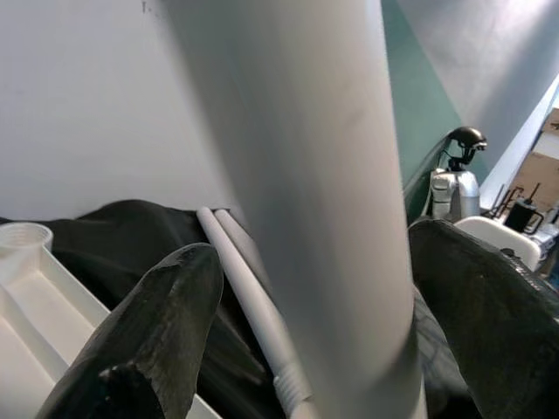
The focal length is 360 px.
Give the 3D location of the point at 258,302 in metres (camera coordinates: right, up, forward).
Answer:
(-0.027, -0.100, 0.377)

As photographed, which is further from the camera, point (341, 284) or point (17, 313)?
point (17, 313)

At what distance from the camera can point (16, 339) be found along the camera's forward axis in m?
0.268

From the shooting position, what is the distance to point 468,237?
0.275ft

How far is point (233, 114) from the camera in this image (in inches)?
2.56

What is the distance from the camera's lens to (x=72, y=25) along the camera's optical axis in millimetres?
399

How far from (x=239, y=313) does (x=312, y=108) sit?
35.1 cm

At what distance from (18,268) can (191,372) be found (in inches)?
13.12

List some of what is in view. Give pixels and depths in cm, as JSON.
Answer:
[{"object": "leg", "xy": [306, 175], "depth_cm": 6.6}]

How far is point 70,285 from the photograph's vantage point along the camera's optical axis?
32.0 centimetres

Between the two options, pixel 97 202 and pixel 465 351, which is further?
pixel 97 202

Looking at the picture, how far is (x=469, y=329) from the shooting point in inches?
2.88

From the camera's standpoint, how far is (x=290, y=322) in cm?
8.6

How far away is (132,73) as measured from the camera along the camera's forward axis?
1.487 ft

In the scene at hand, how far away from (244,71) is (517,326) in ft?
0.217

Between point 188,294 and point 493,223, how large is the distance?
1295 mm

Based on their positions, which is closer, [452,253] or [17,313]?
[452,253]

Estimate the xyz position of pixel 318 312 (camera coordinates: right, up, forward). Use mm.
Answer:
(8, -23, 78)
